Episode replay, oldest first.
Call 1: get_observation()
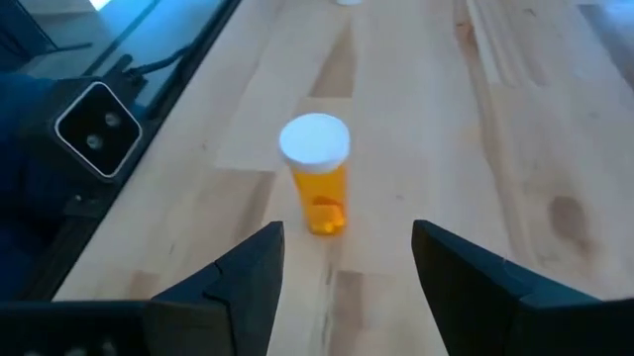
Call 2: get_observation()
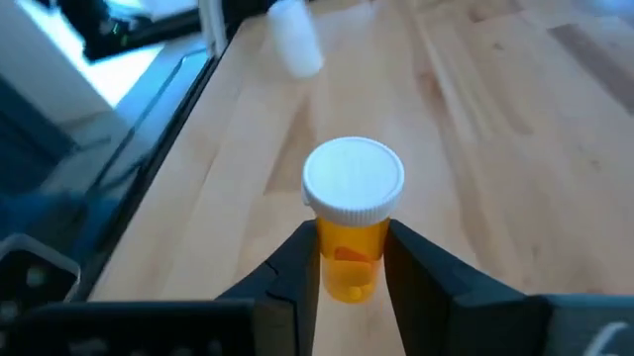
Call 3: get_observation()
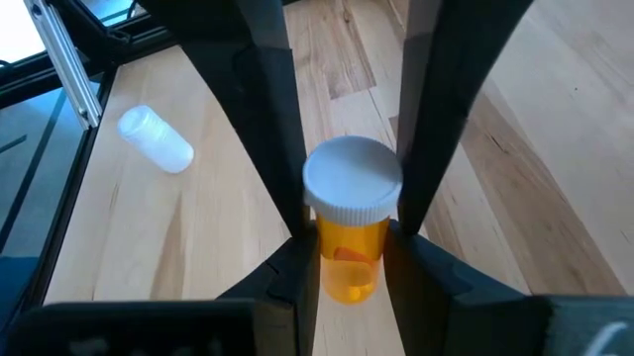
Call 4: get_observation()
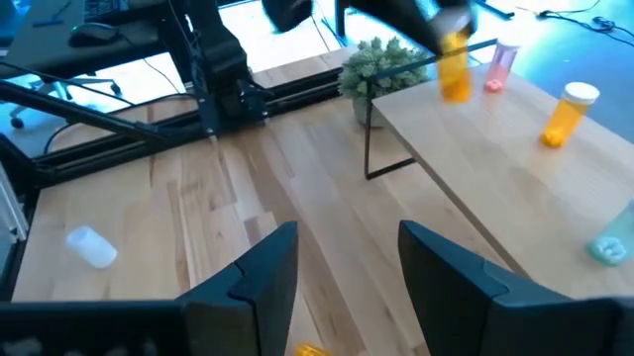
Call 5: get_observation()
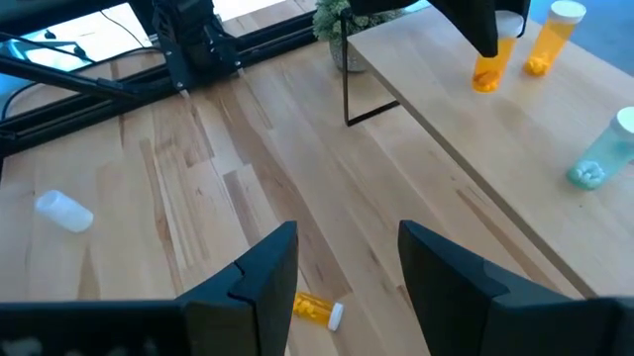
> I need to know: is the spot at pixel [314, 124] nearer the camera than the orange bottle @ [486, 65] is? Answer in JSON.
{"estimate": false}
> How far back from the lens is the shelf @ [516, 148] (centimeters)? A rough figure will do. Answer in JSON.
{"estimate_cm": 27}
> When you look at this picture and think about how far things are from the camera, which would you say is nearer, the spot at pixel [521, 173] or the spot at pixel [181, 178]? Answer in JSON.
{"estimate": "spot at pixel [521, 173]"}
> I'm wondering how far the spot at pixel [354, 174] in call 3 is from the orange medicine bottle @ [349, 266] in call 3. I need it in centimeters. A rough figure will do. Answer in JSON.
{"estimate_cm": 3}
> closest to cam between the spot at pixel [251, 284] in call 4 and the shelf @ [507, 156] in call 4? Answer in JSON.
{"estimate": "spot at pixel [251, 284] in call 4"}
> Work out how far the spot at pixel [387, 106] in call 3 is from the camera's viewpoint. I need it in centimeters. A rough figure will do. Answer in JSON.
{"estimate_cm": 27}
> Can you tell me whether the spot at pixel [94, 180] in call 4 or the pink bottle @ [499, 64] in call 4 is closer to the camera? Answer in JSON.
{"estimate": "pink bottle @ [499, 64] in call 4"}
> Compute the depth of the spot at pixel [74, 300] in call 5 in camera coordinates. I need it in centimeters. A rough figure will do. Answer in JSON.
{"estimate_cm": 38}
